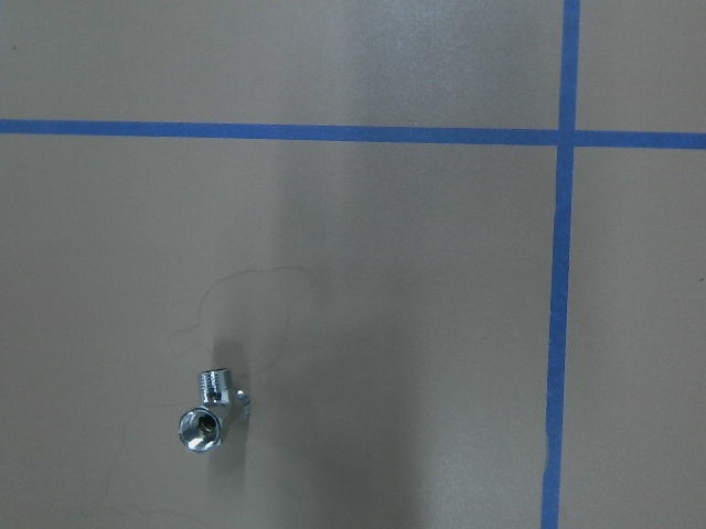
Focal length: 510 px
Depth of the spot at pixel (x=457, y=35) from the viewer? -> 0.331m
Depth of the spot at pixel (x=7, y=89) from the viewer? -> 0.363m
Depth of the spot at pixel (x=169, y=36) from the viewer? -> 0.352m
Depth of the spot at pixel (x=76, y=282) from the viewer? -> 0.350m
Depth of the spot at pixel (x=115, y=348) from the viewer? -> 0.345m
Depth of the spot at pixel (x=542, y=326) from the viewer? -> 0.317m
